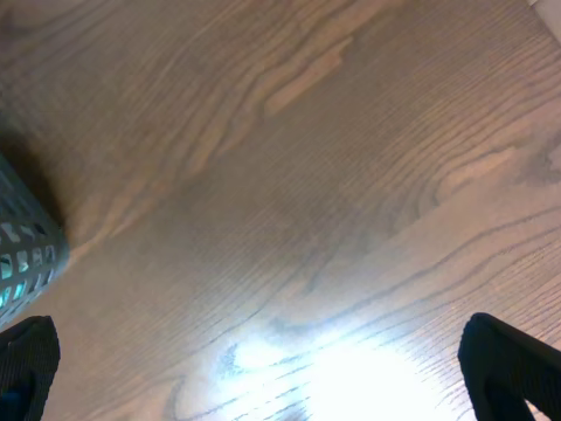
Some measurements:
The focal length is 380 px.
Prompt: What is the distance between the camera and the point at <436, 183>? A rough figure will do. Write numbers in words.
Response: Forty-one centimetres

Prompt: How far off is the point at <271, 40> from whoever took this picture? A rough figure will do. Write numbers in words.
Response: Forty-one centimetres

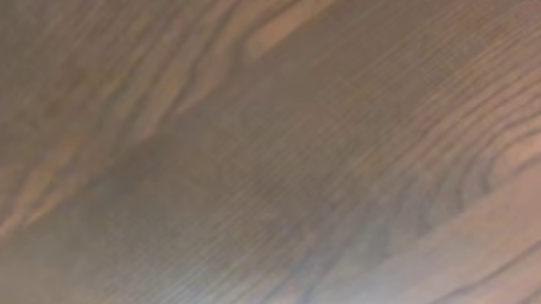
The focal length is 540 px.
Prompt: What is the distance between the camera and the point at <277, 270>? A rough figure will do. Write numbers in words.
Response: Forty-one centimetres

Prompt: How far off is the point at <209, 126> from whoever took this picture? A rough figure will do. Write numbers in words.
Response: Forty-two centimetres

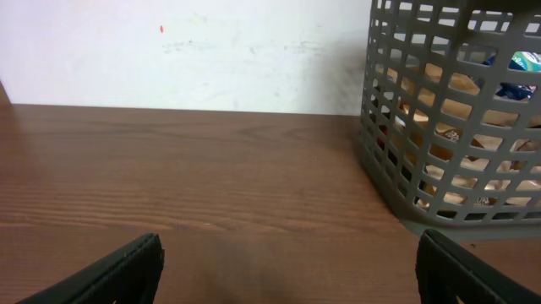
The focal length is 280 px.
Prompt: What is the distance between the camera and the point at <183, 146>? A rough figure will do. Write numbers in words.
Response: Forty-eight centimetres

Prompt: How far off is the point at <472, 181> from whoever took this picture? A rough figure will do. Write numbers in words.
Response: Twenty-seven centimetres

